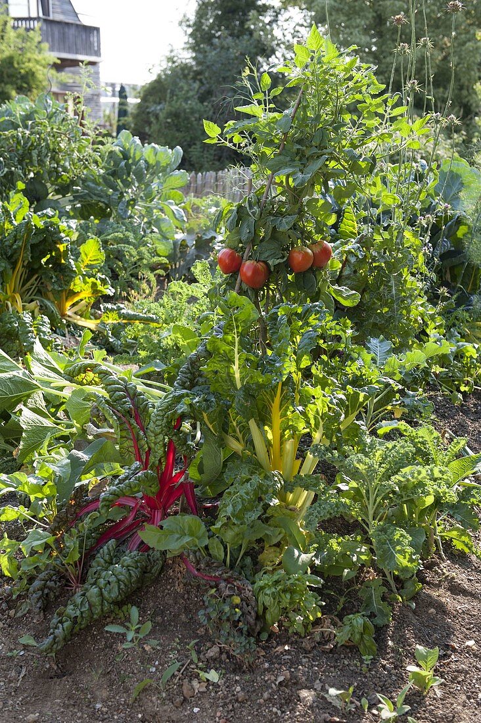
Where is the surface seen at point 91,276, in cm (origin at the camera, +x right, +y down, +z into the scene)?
(-102, -58, 435)

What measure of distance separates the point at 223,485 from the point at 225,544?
214mm

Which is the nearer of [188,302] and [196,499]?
[196,499]

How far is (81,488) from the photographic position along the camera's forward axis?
214cm

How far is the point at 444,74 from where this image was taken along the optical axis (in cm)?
1588

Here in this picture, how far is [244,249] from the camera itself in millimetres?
2299

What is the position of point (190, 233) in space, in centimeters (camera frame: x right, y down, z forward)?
(-53, -134, 665)

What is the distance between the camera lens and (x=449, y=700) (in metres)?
1.66

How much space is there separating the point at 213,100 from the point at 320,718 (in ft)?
52.4

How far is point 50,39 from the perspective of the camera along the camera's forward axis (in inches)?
901

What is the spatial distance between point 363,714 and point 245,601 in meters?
0.42

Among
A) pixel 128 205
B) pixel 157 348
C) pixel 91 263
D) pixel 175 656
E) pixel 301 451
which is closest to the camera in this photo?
pixel 175 656

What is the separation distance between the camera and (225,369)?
6.58 feet

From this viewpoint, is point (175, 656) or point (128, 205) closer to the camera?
point (175, 656)

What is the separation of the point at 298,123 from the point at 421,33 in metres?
16.5

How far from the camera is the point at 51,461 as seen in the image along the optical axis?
2293 mm

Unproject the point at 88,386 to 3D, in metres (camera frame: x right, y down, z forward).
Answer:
(-0.57, 0.10, 2.40)

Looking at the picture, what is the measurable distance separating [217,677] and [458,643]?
0.72m

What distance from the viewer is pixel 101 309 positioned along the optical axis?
476 cm

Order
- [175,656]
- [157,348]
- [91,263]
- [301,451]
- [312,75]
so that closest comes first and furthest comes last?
[175,656], [312,75], [301,451], [157,348], [91,263]

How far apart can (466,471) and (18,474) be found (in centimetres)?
147

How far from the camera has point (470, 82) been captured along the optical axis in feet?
51.3

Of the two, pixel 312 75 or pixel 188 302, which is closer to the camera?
pixel 312 75
